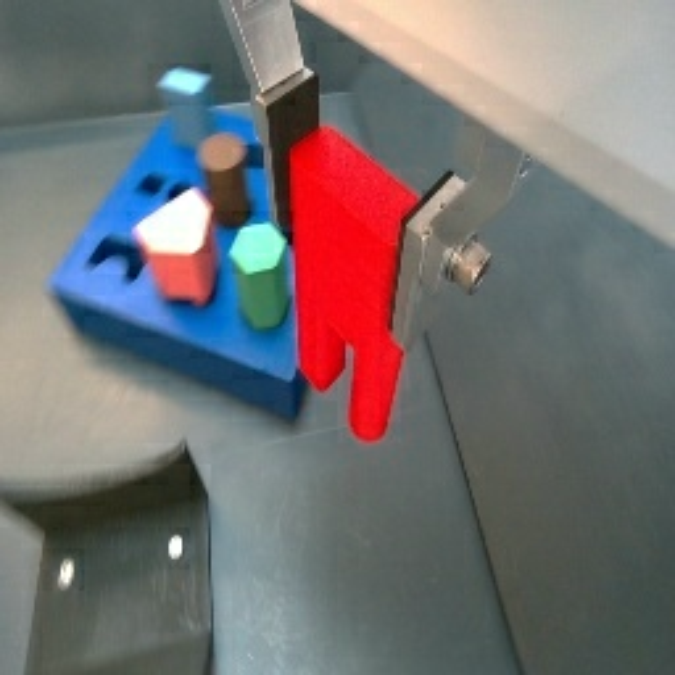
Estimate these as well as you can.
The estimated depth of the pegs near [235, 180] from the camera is 360 millimeters.
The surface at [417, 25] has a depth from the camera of 79 millimeters.
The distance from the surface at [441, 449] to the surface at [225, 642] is 201 millimeters.
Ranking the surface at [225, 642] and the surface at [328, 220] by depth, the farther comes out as the surface at [225, 642].
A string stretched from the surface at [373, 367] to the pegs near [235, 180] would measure 250 millimeters.
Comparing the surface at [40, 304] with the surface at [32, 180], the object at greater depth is the surface at [32, 180].
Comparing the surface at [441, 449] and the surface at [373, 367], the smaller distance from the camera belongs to the surface at [373, 367].
